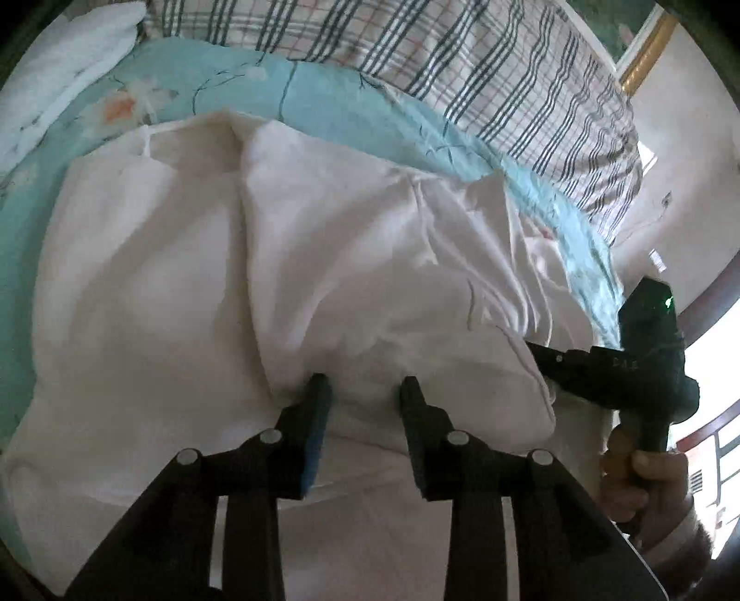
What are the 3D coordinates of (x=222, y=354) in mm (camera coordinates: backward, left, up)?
(-116, 64, -19)

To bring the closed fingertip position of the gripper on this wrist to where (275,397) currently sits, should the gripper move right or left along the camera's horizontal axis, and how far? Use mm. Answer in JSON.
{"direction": "left", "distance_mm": 39}

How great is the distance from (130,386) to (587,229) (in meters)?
0.847

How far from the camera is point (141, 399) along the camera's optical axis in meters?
0.090

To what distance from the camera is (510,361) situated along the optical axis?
14.5 centimetres

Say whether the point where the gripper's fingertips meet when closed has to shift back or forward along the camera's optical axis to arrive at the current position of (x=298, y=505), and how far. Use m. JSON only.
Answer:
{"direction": "back", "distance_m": 0.029}

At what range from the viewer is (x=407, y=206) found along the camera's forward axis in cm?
20.2

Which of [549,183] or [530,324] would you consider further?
[549,183]

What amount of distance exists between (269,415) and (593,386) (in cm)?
20.9

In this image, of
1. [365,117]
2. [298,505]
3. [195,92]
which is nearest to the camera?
[298,505]

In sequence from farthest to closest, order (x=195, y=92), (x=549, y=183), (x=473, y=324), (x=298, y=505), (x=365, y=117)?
(x=549, y=183)
(x=365, y=117)
(x=195, y=92)
(x=473, y=324)
(x=298, y=505)

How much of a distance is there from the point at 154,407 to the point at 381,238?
0.154 m

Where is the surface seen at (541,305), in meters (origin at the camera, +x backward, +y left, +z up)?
(-0.244, -0.174, 0.005)

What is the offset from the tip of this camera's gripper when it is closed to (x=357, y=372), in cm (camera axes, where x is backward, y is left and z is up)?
(0.0, 0.3, 0.6)

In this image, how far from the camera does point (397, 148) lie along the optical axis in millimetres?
291

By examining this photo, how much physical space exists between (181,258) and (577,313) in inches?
15.54

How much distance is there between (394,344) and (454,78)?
1.378ft

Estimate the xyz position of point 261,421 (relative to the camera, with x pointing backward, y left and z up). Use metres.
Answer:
(-0.112, 0.045, -0.048)

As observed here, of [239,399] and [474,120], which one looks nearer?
[239,399]

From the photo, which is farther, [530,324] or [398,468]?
[530,324]

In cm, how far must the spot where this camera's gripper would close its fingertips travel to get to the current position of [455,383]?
4.6

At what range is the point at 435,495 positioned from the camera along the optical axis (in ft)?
0.224

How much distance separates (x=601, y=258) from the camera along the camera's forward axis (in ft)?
1.778

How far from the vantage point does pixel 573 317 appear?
0.284 meters

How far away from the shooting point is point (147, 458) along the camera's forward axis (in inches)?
3.17

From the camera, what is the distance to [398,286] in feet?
0.530

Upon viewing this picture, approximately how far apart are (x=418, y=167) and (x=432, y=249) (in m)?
0.156
